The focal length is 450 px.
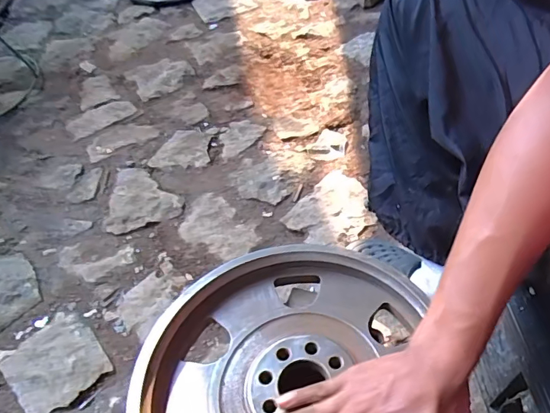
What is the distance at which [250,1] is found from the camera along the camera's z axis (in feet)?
5.102

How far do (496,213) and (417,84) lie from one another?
203 millimetres

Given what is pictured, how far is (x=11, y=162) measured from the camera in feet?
3.877

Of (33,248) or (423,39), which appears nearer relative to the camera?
(423,39)

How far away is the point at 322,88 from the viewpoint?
119.3cm

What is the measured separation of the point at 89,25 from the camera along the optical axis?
61.17 inches

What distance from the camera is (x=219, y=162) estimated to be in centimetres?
108.0

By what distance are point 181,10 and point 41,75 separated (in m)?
0.446

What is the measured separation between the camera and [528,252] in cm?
33.0

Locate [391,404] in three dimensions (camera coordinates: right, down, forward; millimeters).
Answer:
(100, 170, 363)

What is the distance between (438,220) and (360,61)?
0.790 meters

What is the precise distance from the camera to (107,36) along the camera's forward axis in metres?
1.490

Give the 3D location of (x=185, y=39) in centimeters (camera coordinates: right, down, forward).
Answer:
(-24.5, -47.7, 143.4)

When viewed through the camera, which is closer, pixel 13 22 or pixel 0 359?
pixel 0 359

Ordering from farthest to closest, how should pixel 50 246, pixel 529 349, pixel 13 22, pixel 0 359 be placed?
pixel 13 22 → pixel 50 246 → pixel 0 359 → pixel 529 349

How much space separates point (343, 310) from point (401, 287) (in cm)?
6.9

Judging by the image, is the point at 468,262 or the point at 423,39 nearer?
the point at 468,262

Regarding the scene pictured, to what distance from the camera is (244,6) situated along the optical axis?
5.055ft

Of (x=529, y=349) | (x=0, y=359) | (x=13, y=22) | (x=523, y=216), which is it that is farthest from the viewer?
(x=13, y=22)

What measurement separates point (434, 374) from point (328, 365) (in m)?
0.121

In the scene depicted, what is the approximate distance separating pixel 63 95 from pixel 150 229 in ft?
1.808

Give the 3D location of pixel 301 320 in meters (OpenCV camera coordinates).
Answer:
(0.031, 0.125, 0.487)

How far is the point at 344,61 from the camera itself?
49.65 inches
